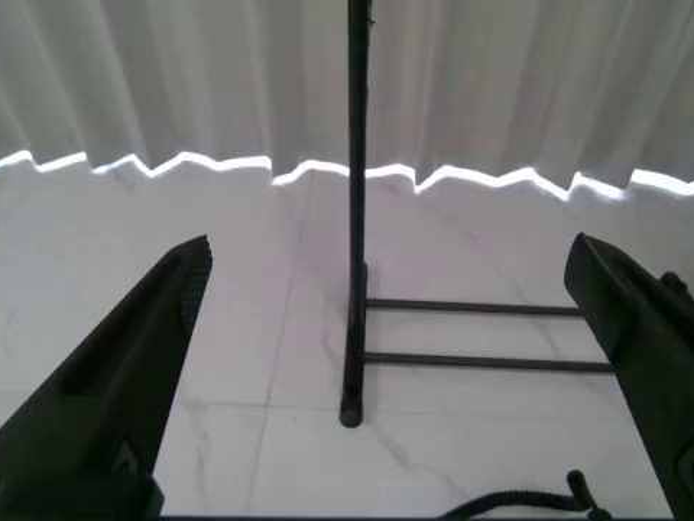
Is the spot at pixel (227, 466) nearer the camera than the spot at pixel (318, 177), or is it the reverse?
The spot at pixel (227, 466)
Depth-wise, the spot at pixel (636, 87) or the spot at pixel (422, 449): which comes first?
The spot at pixel (422, 449)
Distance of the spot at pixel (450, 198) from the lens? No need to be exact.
1.3 meters
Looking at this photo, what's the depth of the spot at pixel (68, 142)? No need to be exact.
1.4 meters
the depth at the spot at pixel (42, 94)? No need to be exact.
1.3 meters
